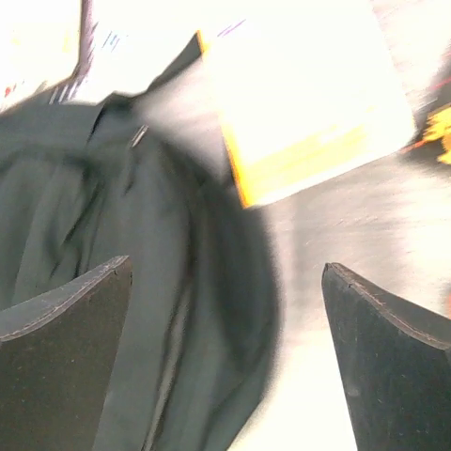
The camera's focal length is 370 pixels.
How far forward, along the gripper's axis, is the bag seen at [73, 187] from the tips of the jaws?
0.184 metres
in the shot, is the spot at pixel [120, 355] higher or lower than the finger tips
lower
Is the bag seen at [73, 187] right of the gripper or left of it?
left
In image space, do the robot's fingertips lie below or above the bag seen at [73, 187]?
below
